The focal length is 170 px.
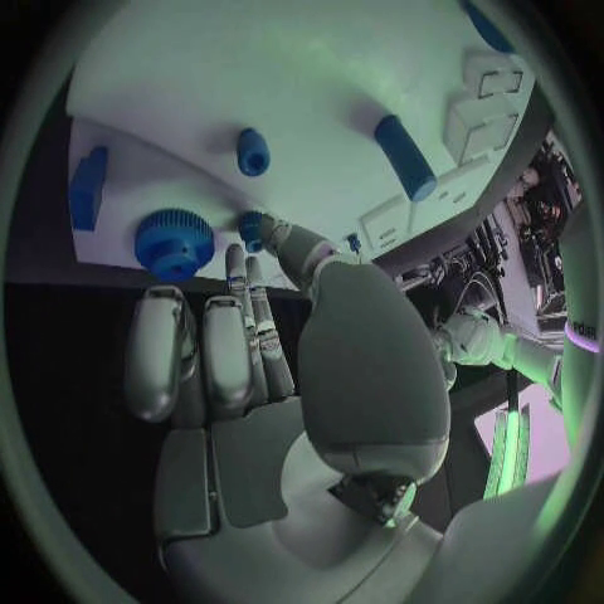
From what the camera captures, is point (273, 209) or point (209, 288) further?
point (209, 288)

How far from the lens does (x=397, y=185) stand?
129mm

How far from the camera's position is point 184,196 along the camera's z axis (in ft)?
0.257

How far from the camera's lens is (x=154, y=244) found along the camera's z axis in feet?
0.274

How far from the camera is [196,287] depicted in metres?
0.176

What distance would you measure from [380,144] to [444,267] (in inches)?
53.66

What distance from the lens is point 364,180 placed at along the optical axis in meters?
0.108

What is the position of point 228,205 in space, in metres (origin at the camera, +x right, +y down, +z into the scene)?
(-0.046, -0.051, 0.099)

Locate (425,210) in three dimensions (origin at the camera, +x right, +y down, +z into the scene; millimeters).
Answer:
(167, -95, 172)

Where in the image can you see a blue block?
(89, 188)

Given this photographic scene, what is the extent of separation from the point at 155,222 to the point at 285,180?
82 millimetres

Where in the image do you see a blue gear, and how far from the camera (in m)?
(171,243), 0.088 m

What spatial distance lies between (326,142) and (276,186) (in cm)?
3.5

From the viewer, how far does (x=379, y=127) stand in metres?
0.063

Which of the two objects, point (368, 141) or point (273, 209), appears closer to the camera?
point (368, 141)

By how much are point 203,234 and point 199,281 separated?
85mm

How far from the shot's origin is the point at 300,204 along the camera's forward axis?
0.116 meters

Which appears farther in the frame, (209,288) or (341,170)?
(209,288)

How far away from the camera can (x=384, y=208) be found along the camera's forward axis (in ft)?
0.494
